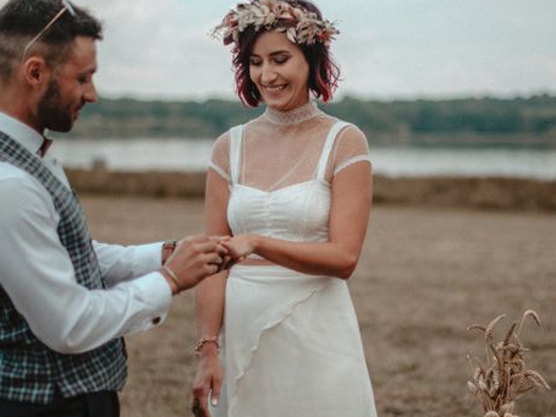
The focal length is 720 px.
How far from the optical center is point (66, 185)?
2.47 meters

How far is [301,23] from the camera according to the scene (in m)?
3.49

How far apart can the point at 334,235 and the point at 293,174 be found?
1.26ft

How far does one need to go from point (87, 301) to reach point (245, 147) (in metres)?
1.56

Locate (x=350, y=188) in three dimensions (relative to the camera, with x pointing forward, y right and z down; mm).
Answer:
(3332, 332, -90)

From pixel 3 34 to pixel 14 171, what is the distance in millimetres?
468

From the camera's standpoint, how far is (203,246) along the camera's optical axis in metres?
2.66

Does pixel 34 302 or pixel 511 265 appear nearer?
pixel 34 302

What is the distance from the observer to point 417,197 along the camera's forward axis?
2993cm

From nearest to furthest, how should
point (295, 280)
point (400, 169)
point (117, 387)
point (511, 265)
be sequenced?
point (117, 387) → point (295, 280) → point (511, 265) → point (400, 169)

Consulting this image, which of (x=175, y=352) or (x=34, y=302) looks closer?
(x=34, y=302)

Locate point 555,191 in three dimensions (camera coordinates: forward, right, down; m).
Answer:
(28.32, 10.86, -0.67)

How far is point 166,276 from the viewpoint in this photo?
253 centimetres

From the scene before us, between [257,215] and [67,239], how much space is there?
118 centimetres

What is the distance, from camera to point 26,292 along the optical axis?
2225 millimetres

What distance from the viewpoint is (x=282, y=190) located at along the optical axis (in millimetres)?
3428

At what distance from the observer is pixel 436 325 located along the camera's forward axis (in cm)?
972

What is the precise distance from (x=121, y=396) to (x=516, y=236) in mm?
14827

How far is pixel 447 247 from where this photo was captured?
17.1 metres

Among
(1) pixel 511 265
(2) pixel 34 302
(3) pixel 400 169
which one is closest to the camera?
(2) pixel 34 302

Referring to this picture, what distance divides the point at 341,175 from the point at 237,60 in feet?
2.89

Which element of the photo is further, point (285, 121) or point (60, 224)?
point (285, 121)

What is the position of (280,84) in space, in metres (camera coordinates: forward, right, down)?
(3.53, 0.01, -0.60)
